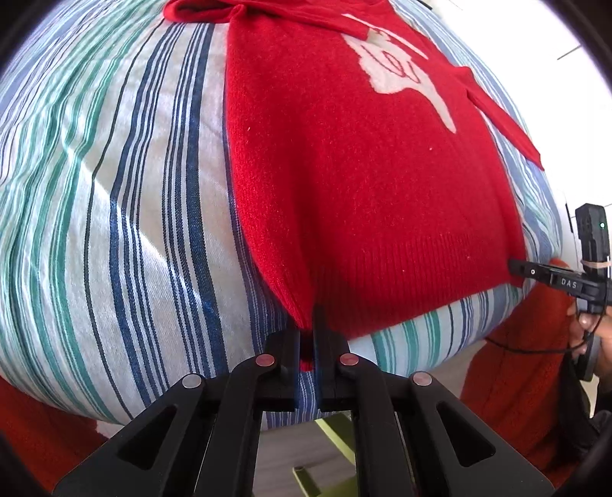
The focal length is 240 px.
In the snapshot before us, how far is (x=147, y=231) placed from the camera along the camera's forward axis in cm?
8.7

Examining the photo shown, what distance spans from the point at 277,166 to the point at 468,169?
17.5 cm

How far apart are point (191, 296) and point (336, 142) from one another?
0.369 ft

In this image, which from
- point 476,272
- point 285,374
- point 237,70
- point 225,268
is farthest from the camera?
point 476,272

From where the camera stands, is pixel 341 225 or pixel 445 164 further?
pixel 445 164

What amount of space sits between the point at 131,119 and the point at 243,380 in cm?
14.5

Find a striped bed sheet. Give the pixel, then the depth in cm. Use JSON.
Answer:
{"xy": [134, 190], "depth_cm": 8.8}

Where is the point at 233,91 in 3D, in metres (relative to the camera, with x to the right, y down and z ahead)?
(-0.042, -0.095, 0.113)

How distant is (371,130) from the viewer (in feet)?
0.447

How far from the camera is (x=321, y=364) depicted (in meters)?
0.075

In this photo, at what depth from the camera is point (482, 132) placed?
210mm

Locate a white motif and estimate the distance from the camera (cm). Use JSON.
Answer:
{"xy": [397, 72], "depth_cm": 16.9}

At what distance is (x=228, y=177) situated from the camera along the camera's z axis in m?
0.106

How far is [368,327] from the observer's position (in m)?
0.120

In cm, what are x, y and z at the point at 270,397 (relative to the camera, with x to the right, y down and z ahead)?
(-1.0, 4.5, 6.3)

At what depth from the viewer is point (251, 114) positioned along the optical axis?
11.4 centimetres

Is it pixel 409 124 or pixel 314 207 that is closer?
pixel 314 207

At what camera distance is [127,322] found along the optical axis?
7.6 centimetres

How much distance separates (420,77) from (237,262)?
0.867 feet

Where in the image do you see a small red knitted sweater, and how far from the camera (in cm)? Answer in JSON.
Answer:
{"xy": [363, 172], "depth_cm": 12.9}
